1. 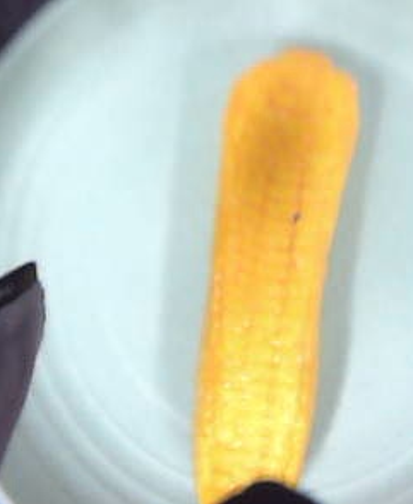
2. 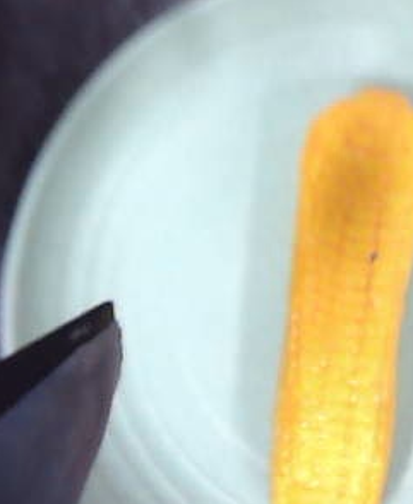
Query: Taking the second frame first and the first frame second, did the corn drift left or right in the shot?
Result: left
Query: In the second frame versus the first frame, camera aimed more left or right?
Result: left
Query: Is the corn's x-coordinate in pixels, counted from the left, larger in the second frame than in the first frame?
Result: yes
